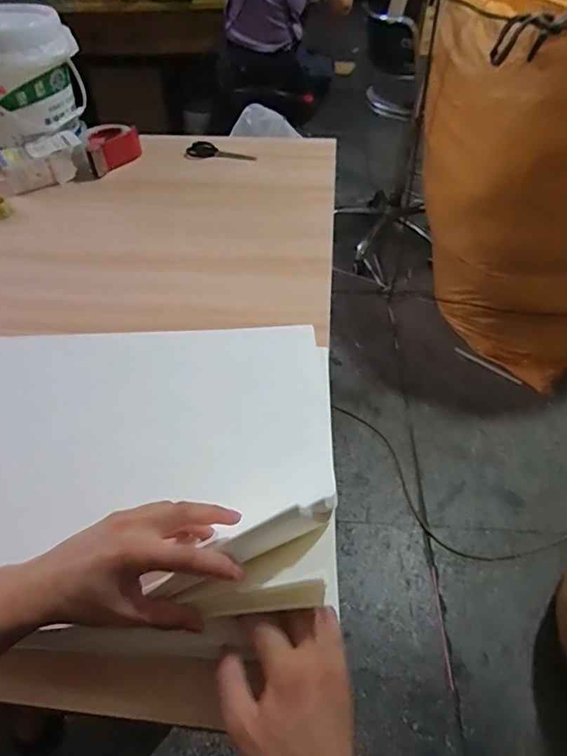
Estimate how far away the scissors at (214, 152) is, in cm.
113.7
